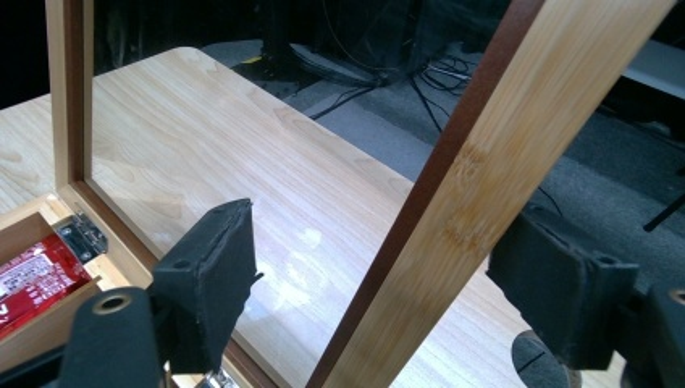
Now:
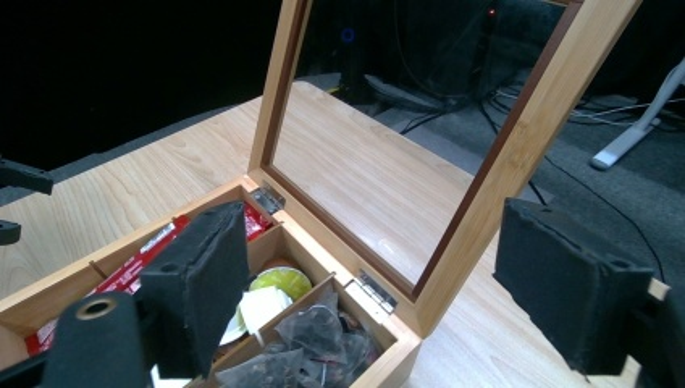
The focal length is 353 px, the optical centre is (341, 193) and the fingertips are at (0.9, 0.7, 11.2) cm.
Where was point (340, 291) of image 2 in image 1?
out of view
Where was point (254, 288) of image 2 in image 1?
out of view
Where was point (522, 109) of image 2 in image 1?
[473, 122]
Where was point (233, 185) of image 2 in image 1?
[27, 212]
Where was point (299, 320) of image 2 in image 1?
out of view
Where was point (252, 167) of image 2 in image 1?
[60, 182]
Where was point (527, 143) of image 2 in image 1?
[484, 197]
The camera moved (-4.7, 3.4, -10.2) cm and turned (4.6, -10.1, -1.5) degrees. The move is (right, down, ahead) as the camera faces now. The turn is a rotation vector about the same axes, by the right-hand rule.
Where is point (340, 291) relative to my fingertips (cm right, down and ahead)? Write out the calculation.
Match in image 1: out of view, so can't triangulate
Depth: about 26.8 cm
Right of the camera = (x - centre x) * depth / focal length = (340 - 341) * 26.8 / 353 = -0.1 cm
Down from the camera = (y - centre y) * depth / focal length = (291 - 193) * 26.8 / 353 = 7.4 cm
Offset = (right, down, depth) - fingertips = (-0.1, 7.4, 26.8) - (0.9, 0.7, 11.2) = (-1.0, 6.7, 15.6) cm
Is that point where the fingertips would close? no
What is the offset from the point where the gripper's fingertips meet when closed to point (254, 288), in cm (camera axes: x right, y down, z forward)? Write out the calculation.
Match in image 1: out of view, so can't triangulate
Depth: about 28.4 cm
Right of the camera = (x - centre x) * depth / focal length = (254 - 341) * 28.4 / 353 = -7.0 cm
Down from the camera = (y - centre y) * depth / focal length = (288 - 193) * 28.4 / 353 = 7.6 cm
Offset = (right, down, depth) - fingertips = (-7.0, 7.6, 28.4) - (0.9, 0.7, 11.2) = (-7.9, 6.9, 17.2) cm
Is that point where the fingertips would close? no
